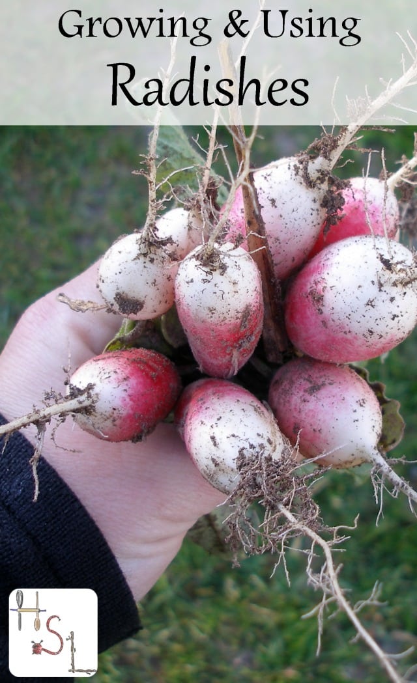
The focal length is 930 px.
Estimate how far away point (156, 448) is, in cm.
34.6
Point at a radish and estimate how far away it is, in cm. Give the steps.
Location: (220, 307)
Edges: (214, 246), (225, 377)
Apparent size = sqrt((225 - 214)^2 + (377 - 246)^2) = 131 px
Physical size: about 4.1 cm
Distance = focal length * physical size / apparent size = 930 * 4.1 / 131 = 29.1 cm
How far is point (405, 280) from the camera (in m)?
0.29
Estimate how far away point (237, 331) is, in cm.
29.5
